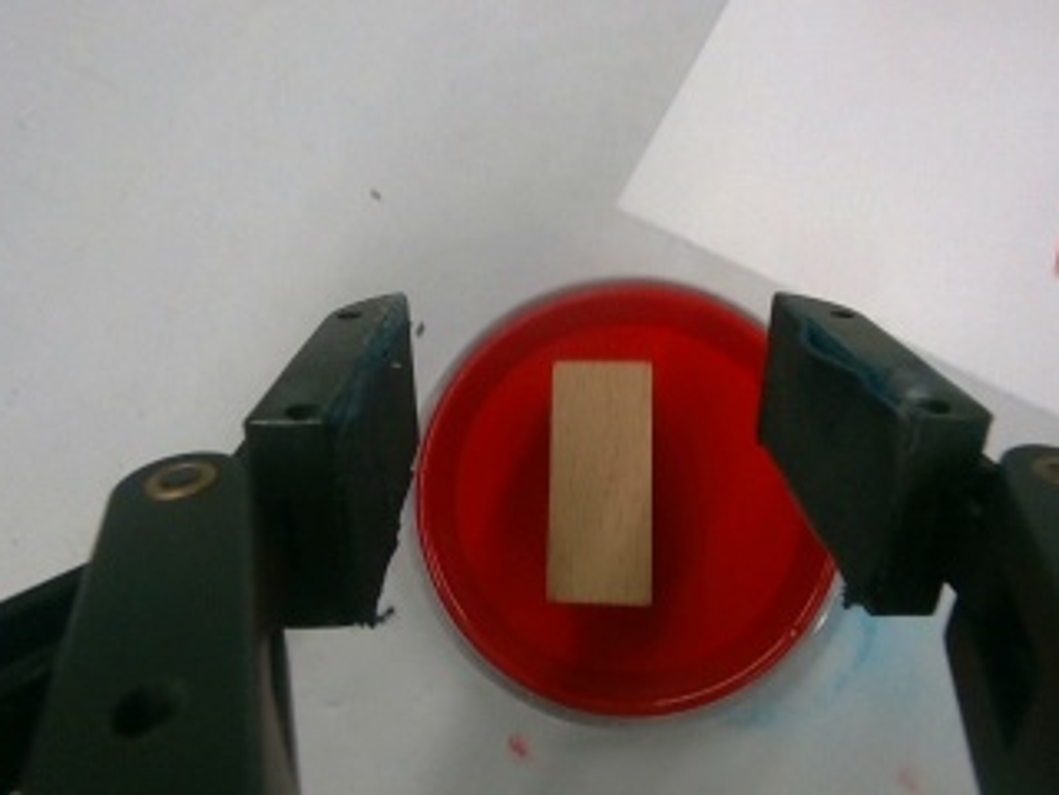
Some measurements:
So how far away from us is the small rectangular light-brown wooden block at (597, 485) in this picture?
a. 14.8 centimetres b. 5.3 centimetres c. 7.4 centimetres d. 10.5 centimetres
d

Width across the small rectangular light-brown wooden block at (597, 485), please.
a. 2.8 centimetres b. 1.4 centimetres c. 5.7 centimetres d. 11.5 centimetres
b

